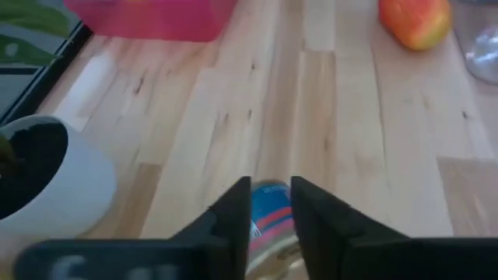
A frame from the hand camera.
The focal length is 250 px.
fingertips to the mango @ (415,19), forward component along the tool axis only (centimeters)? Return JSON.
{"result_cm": 19.8}

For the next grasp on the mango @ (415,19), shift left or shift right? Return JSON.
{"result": "right"}

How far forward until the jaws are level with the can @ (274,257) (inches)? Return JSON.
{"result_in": 0.6}

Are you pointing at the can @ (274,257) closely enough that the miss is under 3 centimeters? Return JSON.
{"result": false}

